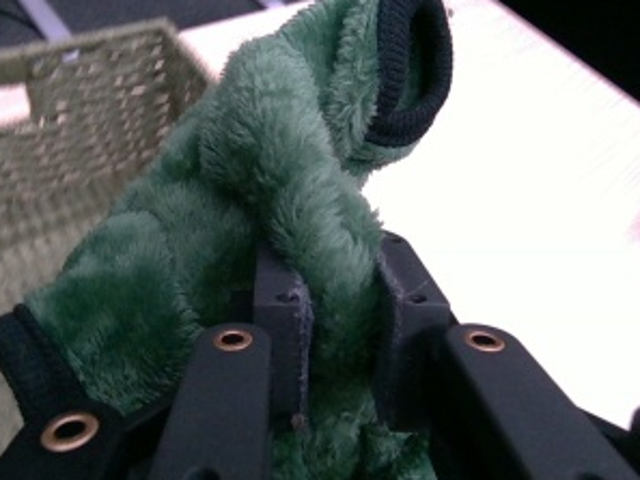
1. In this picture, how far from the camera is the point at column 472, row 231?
0.407m.
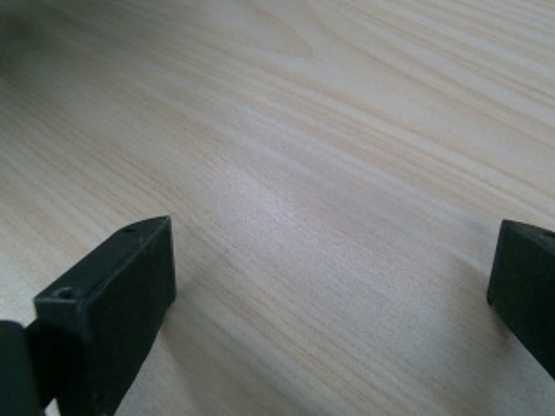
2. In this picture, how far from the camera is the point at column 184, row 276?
0.107m.
